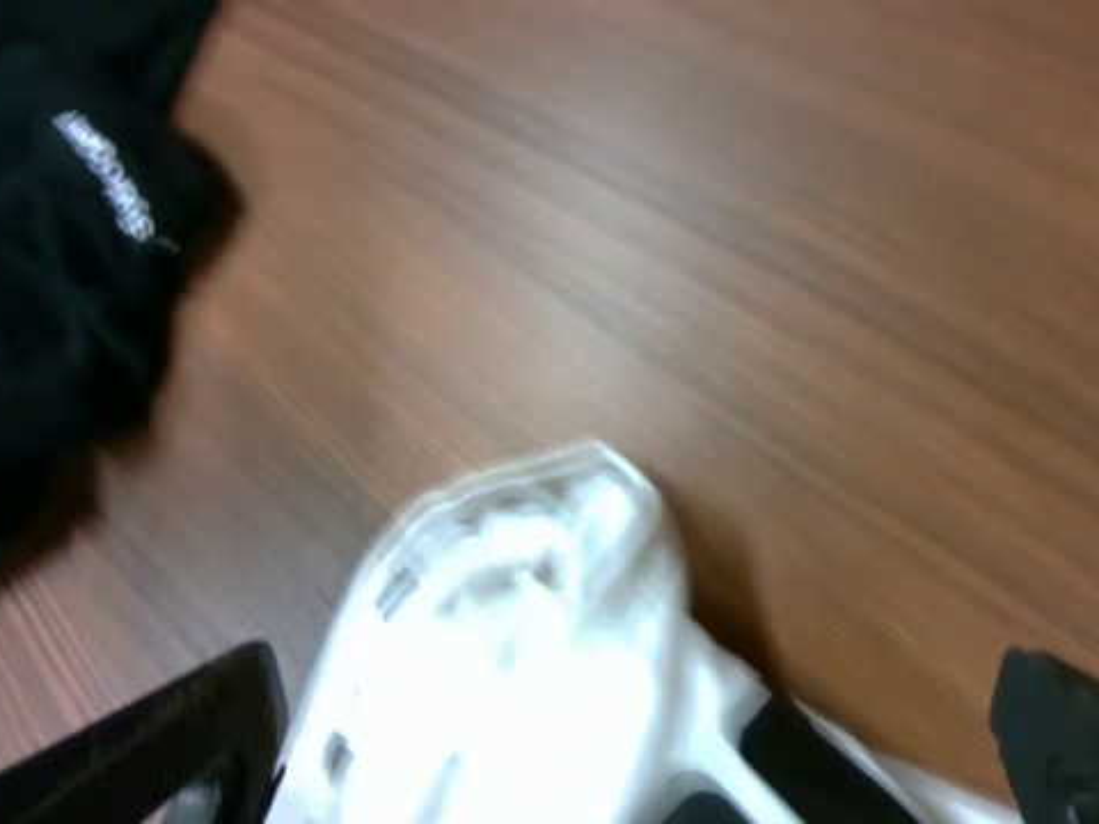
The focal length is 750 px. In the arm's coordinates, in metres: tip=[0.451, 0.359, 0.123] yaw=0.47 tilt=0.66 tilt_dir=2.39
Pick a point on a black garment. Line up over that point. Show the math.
Black garment: at (74, 191)
Going straight down, the gripper lands at: (770, 608)
Gap right in the picture ≈ -0.262 m
Gap up in the picture ≈ 0.152 m
Picture right, in the arm's axes = (cos(yaw), sin(yaw)) = (cos(0.47), sin(0.47)) = (0.892, 0.453)
Picture up, in the arm's axes = (-sin(yaw), cos(yaw)) = (-0.453, 0.892)
Move = gap right × picture right + gap up × picture up = -0.262 × (0.892, 0.453) + 0.152 × (-0.453, 0.892) = (-0.303, 0.017) m
Target = tip + move = (0.451, 0.359) + (-0.303, 0.017) = (0.148, 0.376) m
Distance to move = √((-0.303)² + 0.017²) = 0.303 m
Lined up already (within 0.02 m)? 0.303 ≥ 0.02, so no
